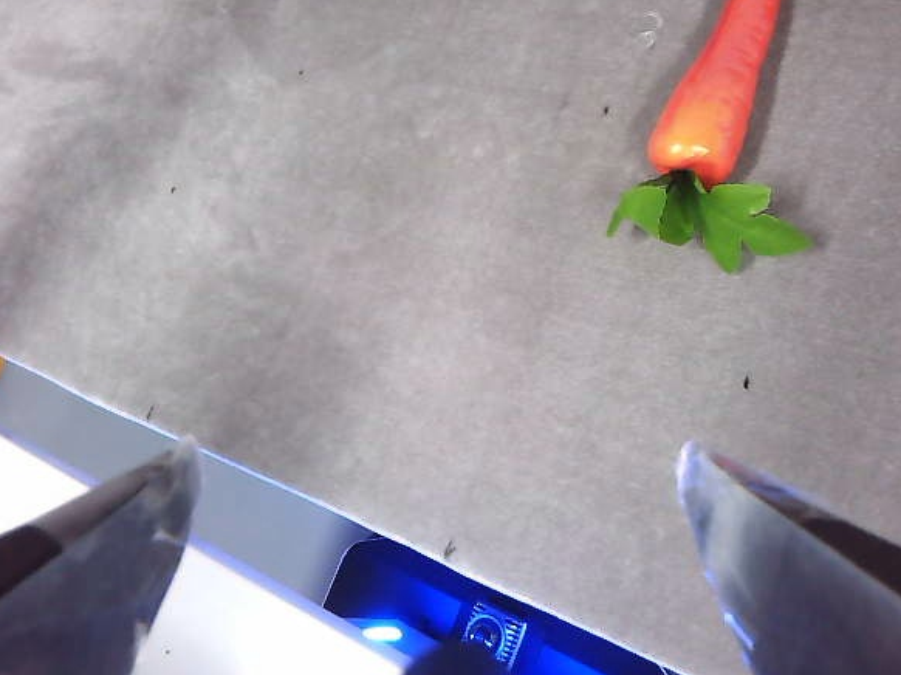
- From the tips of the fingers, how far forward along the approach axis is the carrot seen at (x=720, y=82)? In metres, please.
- Approx. 0.234 metres
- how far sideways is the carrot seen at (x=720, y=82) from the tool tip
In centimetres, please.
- 13.0 centimetres to the right
